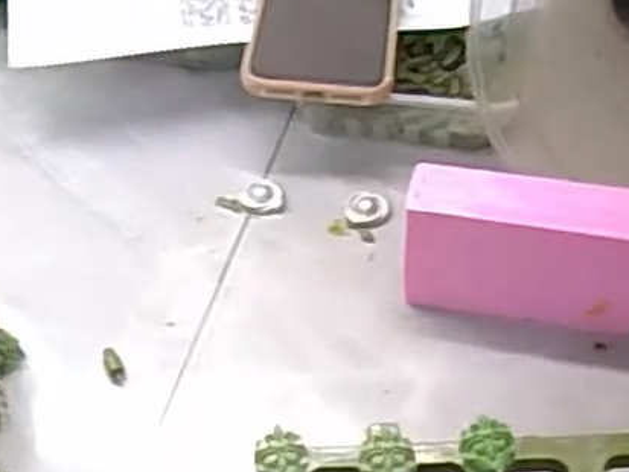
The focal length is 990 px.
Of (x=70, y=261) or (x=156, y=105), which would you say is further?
(x=156, y=105)

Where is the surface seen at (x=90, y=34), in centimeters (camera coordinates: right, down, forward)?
(-12.6, -11.4, 56.0)

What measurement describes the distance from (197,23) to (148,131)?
70 millimetres

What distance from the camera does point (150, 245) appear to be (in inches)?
20.71

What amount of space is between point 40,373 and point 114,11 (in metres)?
0.221

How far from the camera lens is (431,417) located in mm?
451

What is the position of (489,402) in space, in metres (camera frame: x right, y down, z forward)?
(0.080, 0.077, 0.456)

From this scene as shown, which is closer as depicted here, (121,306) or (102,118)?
(121,306)

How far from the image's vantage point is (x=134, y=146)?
58.1cm

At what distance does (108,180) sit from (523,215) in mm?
243

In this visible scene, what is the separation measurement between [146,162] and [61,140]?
0.057 m

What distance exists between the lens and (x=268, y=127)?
0.585m

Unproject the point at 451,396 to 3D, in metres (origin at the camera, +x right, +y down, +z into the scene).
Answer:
(0.063, 0.074, 0.458)

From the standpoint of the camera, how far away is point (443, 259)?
0.457m

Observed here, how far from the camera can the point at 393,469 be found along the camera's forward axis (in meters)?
0.354

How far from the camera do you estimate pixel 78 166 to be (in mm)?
572

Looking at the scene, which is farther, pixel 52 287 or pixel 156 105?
pixel 156 105

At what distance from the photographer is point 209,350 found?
0.479m

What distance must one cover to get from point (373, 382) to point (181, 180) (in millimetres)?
171

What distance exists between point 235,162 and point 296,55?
0.241 feet

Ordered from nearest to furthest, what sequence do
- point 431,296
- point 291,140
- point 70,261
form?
point 431,296
point 70,261
point 291,140

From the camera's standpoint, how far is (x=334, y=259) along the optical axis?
516 mm

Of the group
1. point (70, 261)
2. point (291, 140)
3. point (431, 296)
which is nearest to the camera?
point (431, 296)
